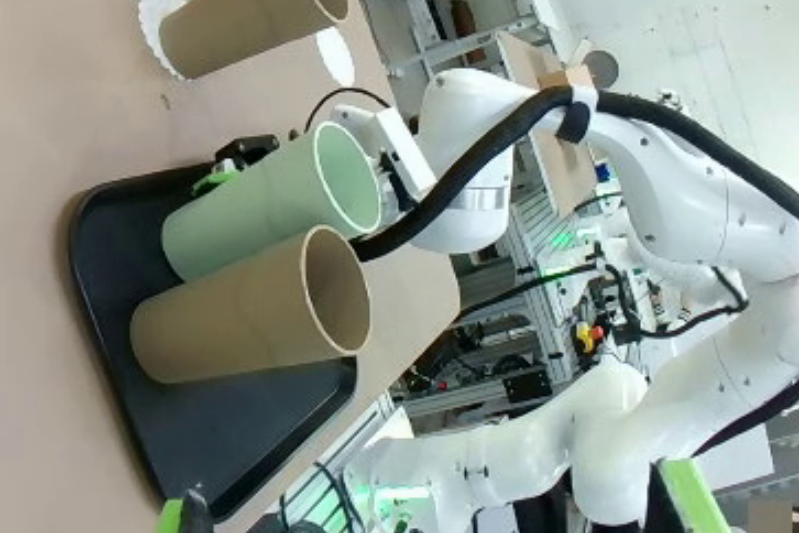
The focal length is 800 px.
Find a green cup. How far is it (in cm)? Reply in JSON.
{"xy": [311, 183], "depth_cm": 55.9}
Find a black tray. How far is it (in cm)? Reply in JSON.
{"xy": [216, 437], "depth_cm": 61.4}
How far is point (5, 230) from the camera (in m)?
0.48
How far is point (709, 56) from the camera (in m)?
5.14
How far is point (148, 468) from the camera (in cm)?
52.5
